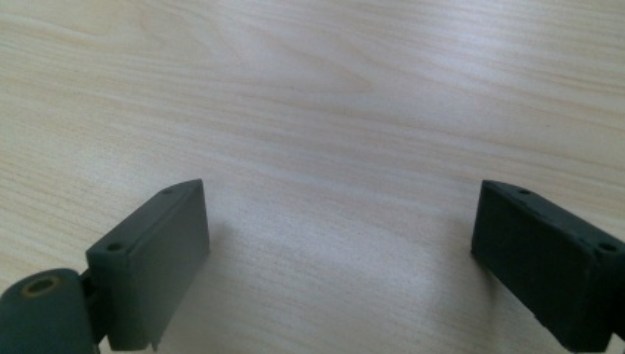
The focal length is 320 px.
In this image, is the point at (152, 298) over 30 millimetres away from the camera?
yep

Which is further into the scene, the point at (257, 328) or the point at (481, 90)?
the point at (481, 90)

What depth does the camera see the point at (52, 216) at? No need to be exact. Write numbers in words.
one hundred seven millimetres

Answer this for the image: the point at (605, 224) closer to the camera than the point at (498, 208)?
nope

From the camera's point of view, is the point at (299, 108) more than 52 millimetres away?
yep

